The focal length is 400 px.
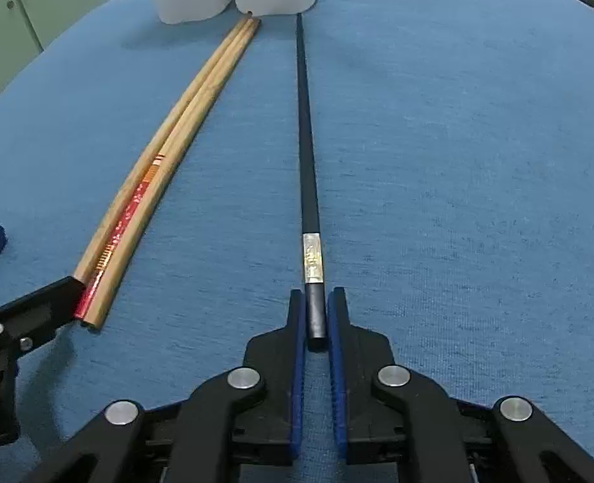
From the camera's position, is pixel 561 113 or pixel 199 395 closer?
pixel 199 395

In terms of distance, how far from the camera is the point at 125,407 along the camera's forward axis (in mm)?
67

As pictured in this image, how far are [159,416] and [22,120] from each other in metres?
0.287

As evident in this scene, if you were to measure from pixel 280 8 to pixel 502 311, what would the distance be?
25.7 centimetres

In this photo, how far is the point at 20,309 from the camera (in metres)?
0.111

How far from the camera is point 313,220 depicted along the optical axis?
14.5 centimetres

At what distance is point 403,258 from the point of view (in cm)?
13.4

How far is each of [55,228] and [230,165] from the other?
0.309 feet

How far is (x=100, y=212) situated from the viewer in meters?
0.170

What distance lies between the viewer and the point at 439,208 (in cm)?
14.3

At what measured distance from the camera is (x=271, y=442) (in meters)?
0.064

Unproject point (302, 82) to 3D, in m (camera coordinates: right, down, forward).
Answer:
(0.002, -0.084, 0.198)

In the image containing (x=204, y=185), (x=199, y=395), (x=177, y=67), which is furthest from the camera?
(x=177, y=67)

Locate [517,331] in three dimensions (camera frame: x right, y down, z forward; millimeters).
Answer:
(70, 31, 111)

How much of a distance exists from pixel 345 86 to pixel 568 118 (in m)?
0.122

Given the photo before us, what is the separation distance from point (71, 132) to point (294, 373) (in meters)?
0.220

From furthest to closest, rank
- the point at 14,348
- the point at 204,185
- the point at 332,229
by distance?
the point at 204,185, the point at 332,229, the point at 14,348

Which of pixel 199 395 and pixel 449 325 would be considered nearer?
pixel 199 395

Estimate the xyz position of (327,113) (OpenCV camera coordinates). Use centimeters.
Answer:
(1.5, -6.2, 18.5)

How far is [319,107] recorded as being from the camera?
0.619 ft

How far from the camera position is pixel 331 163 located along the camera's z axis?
165 mm

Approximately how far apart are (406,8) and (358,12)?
38 mm

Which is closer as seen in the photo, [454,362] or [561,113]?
[454,362]
